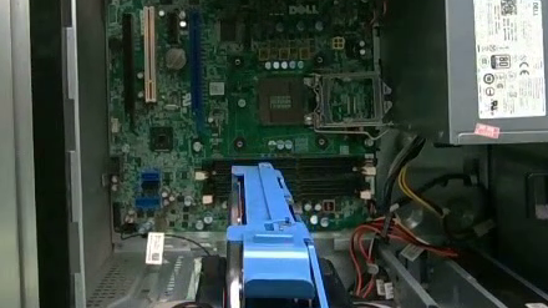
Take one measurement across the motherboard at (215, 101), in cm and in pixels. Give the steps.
Actual span ≈ 24.6 cm
Endpoints: (110, 105), (384, 97)
Span in pixels = sqrt((384 - 110)^2 + (105 - 97)^2) = 274 px
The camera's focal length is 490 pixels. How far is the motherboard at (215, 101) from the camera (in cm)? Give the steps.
Depth = focal length * actual span / span in pixels = 490 * 24.6 / 274 = 44.0 cm
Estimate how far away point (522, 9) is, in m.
0.31
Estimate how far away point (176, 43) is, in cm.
44.8
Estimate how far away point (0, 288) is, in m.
0.48
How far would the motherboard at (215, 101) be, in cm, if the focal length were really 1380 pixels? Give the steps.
Depth = focal length * actual span / span in pixels = 1380 * 24.6 / 274 = 123.9 cm
